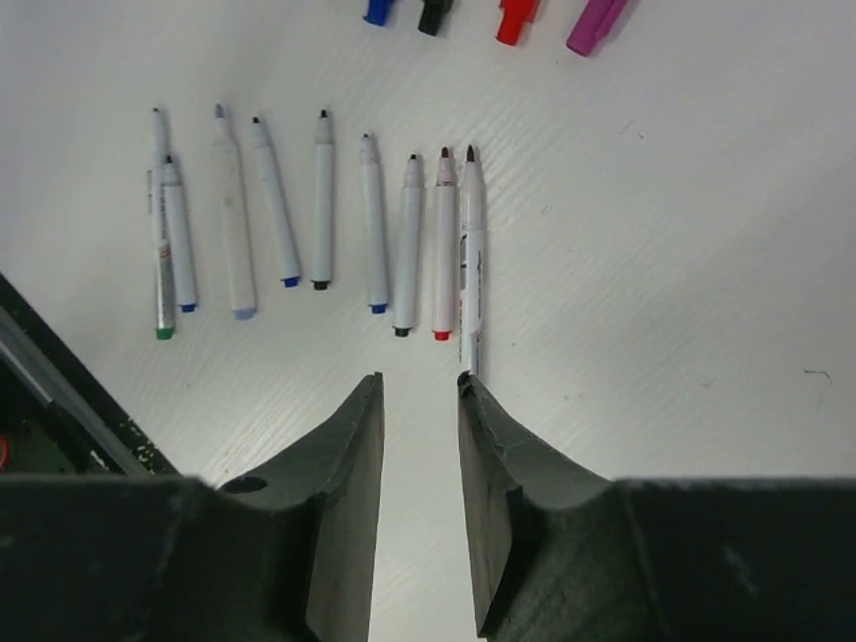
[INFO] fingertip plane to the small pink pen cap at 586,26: 13.0 cm.
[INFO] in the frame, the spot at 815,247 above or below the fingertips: Above.
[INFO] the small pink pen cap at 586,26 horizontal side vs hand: Right.
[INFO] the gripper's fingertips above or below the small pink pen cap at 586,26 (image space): Below.
